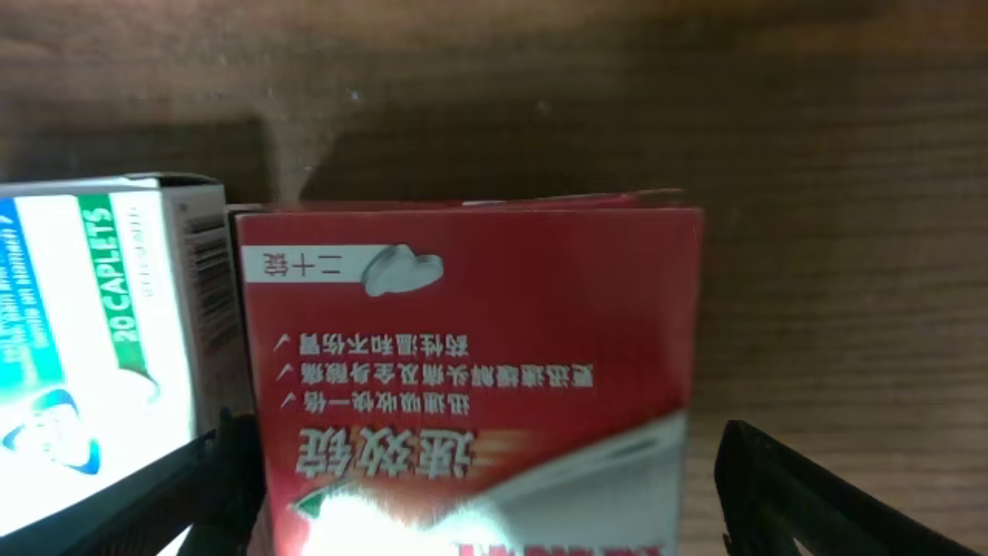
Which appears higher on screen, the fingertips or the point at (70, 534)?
the fingertips
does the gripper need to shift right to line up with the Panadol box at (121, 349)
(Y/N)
N
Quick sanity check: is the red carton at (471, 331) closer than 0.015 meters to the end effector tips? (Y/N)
N
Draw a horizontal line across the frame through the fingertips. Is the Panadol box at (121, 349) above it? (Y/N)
Y
